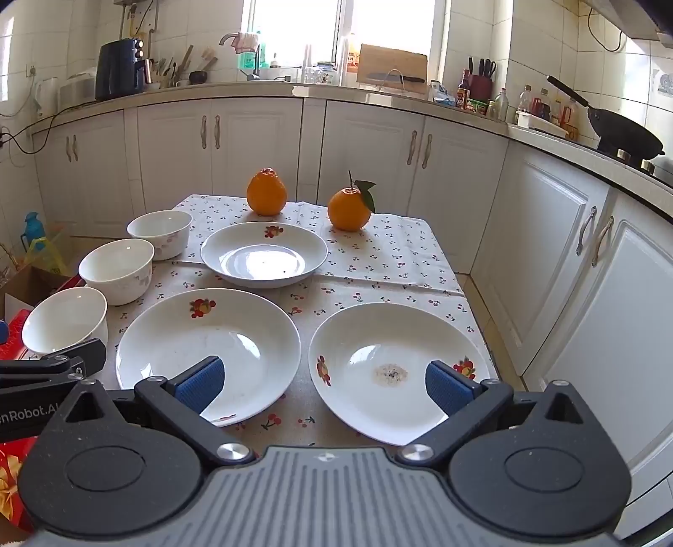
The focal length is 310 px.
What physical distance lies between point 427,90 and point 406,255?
4.105 feet

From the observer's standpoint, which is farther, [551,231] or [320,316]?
[551,231]

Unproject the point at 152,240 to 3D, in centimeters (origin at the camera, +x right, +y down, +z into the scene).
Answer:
(-24.5, -6.9, 39.3)

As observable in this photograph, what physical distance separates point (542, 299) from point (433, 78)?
126.8 centimetres

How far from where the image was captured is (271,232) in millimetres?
512

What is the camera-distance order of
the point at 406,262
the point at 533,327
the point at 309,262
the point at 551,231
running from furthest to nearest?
the point at 533,327 → the point at 551,231 → the point at 406,262 → the point at 309,262

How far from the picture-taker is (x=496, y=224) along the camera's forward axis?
1168 mm

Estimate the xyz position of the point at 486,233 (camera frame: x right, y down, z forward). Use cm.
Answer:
(71.6, -24.5, 125.8)

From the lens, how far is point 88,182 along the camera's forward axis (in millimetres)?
1220

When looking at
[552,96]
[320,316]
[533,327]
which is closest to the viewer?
[320,316]

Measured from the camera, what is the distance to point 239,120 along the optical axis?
1078 millimetres

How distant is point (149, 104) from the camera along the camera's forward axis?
0.997 meters

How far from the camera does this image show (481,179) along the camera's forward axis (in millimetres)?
1138

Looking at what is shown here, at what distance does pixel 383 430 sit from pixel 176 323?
0.792ft

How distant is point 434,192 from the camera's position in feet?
3.927

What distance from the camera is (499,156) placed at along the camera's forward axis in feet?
3.502

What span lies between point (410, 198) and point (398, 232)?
0.689 m

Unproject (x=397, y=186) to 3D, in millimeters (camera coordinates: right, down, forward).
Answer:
(292, -413, 1202)

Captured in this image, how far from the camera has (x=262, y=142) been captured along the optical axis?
3.706 feet

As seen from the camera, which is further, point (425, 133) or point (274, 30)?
point (274, 30)

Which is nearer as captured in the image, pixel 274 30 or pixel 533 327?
pixel 533 327

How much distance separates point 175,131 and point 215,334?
46.14 inches

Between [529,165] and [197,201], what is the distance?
1079mm
